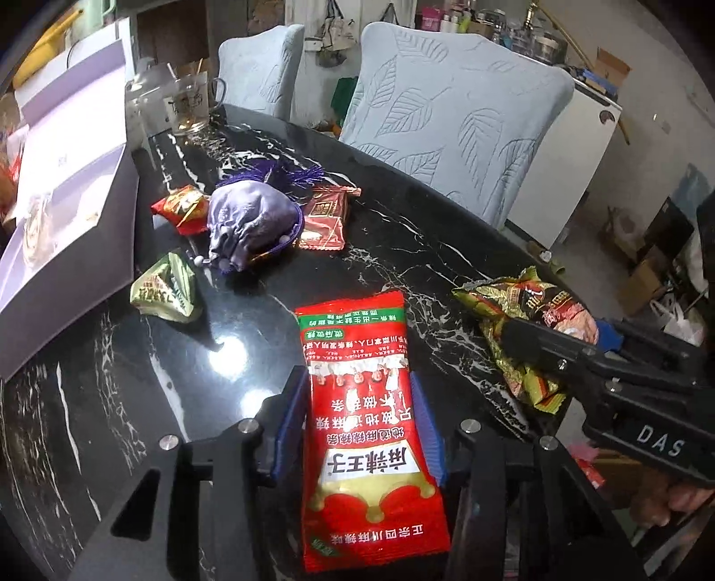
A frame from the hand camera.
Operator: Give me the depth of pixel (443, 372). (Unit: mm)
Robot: That's 136 mm.
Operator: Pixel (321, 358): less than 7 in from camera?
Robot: yes
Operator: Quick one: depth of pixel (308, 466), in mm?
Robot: Roughly 95 mm.
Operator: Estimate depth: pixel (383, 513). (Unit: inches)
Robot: It's about 3.2 in away.
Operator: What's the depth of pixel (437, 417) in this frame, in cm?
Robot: That's 8.4 cm.
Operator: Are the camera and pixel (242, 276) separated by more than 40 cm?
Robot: no
